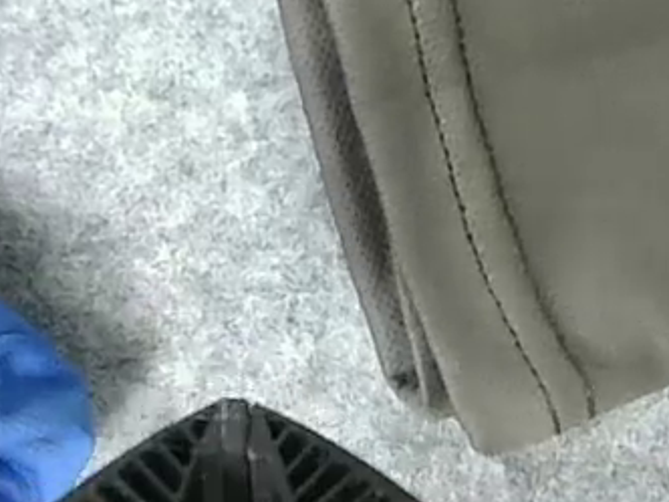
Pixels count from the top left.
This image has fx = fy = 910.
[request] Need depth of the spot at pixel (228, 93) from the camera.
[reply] Depth: 15.1 cm.
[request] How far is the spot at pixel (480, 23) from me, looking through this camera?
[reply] It's roughly 14.8 cm from the lens.
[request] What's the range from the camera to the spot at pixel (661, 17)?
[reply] Depth: 14.8 cm.
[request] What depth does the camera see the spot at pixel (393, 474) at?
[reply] Its depth is about 16.9 cm.
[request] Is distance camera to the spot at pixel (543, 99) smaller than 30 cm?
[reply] yes
